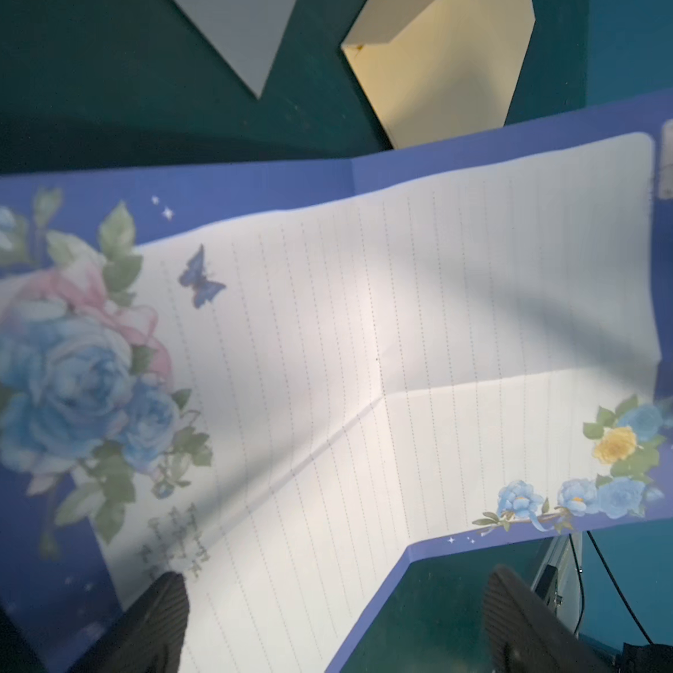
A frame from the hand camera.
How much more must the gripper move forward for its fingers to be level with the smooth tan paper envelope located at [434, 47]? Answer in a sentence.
The fingertips would come level with the smooth tan paper envelope located at [434, 47] after a forward move of 14.8 cm.
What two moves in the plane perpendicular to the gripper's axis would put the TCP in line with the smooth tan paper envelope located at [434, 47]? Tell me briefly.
It's 4.5 cm right and 12.5 cm up.
